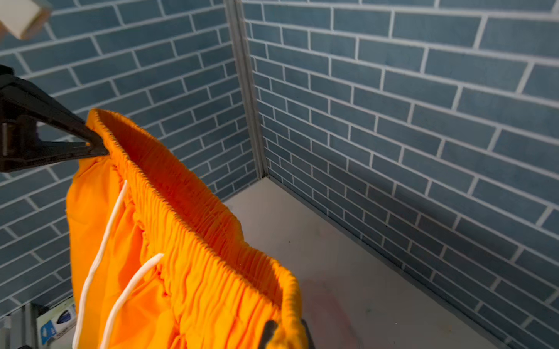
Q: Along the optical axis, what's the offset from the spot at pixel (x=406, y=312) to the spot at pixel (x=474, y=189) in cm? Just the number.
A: -12.6
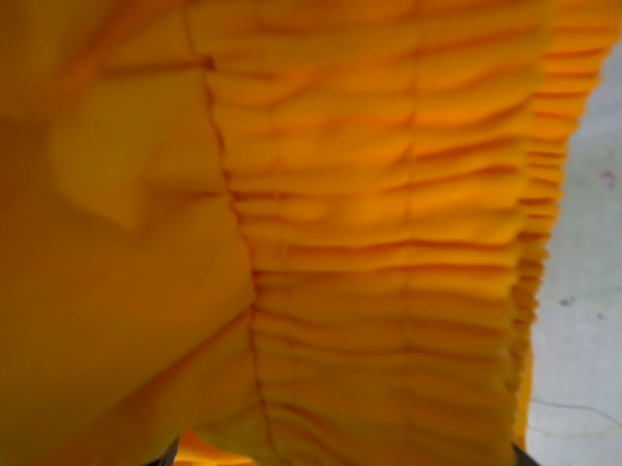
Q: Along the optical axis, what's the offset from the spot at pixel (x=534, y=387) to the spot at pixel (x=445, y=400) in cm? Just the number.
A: -2.1
